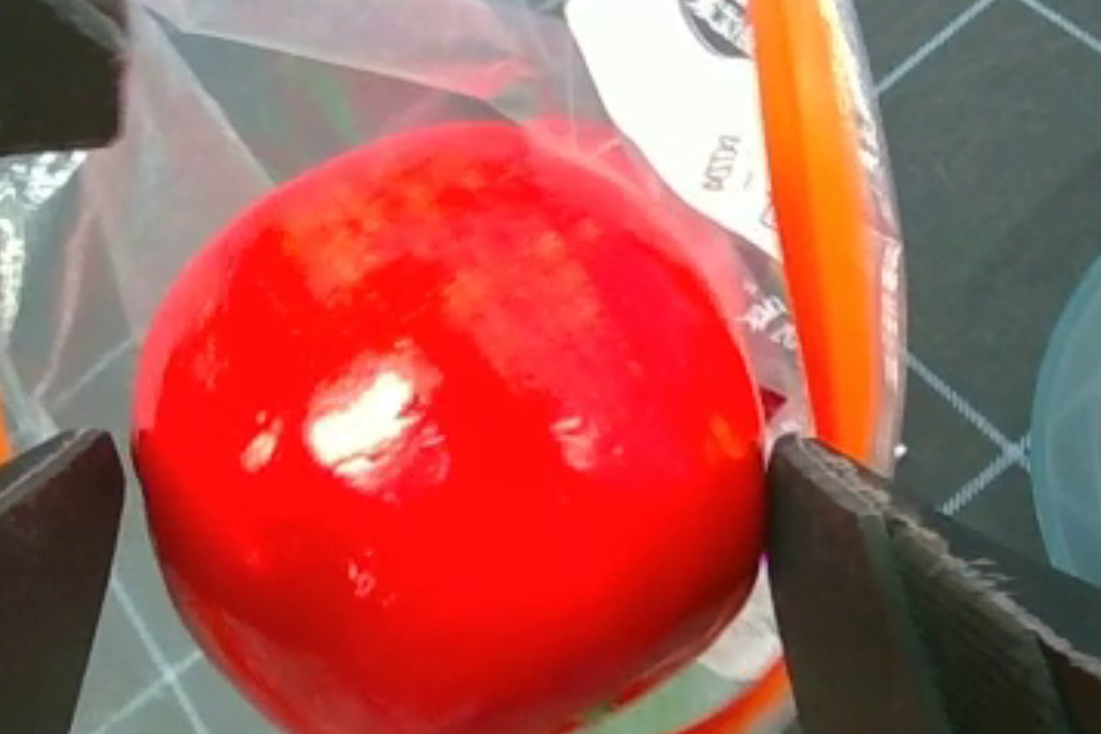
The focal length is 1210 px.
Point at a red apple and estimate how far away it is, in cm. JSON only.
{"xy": [445, 439], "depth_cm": 11.7}
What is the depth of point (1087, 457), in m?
0.232
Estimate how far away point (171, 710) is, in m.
0.345
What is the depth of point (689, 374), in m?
0.126
